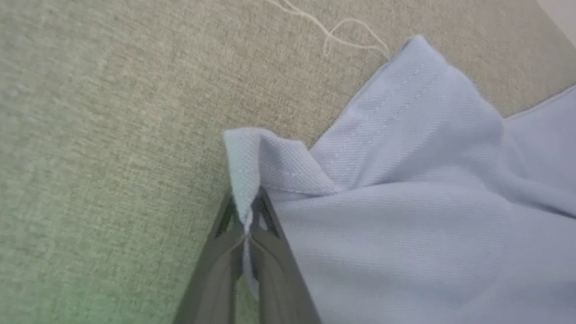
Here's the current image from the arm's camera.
**Question:** distance the spot at pixel (x=544, y=101) and the cloth @ (x=386, y=183)
In inches, please. A rough figure will do. Number only.
**Answer:** 7

**Question:** Estimate the distance from the camera to the spot at pixel (x=84, y=196). In inches, please. A rough figure will do. Number only.
**Answer:** 3

**Question:** Guess how far the cloth @ (x=386, y=183) is from the lens. In inches, please. A rough figure will do. Number only.
**Answer:** 5

**Question:** Find the distance between the spot at pixel (x=107, y=284) and the spot at pixel (x=307, y=182). In inches, please. A rough figure will do. Number only.
**Answer:** 3

**Question:** Relative to the camera, is the spot at pixel (x=107, y=284) nearer than the spot at pixel (x=315, y=238)? Yes or no?
**Answer:** Yes.

**Question:** Which is nearer to us in this shot, the spot at pixel (x=442, y=44) or the spot at pixel (x=307, y=182)?
**Answer:** spot at pixel (x=307, y=182)

**Question:** Compare the spot at pixel (x=287, y=64) with the spot at pixel (x=544, y=101): which one is closer to the camera?
**Answer:** spot at pixel (x=287, y=64)

